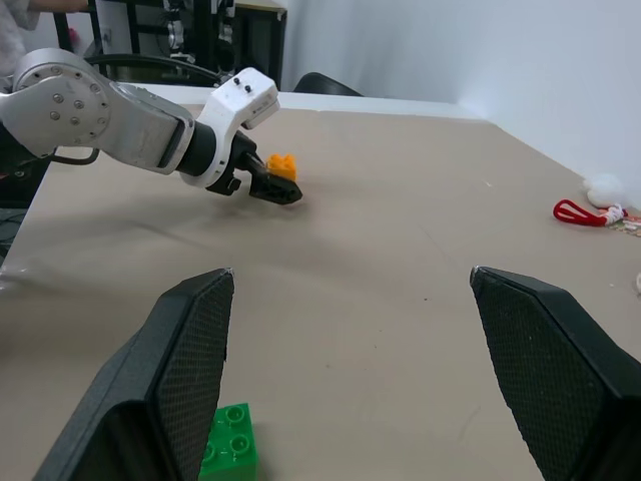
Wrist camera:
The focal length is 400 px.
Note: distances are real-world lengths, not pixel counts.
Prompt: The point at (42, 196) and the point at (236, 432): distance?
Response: 33 cm

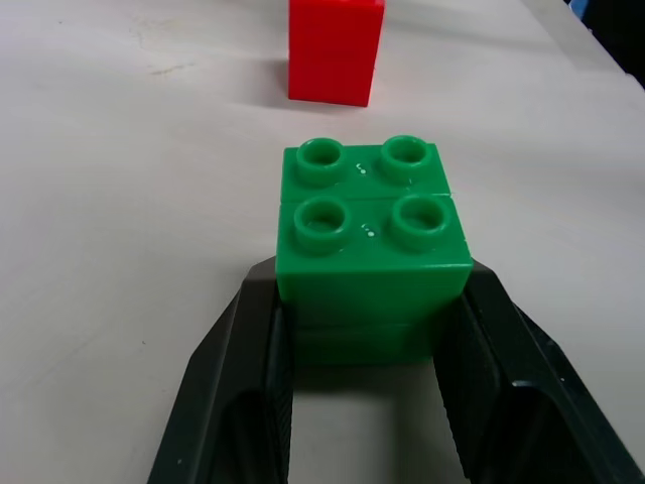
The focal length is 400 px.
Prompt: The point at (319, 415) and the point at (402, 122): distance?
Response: 11 cm

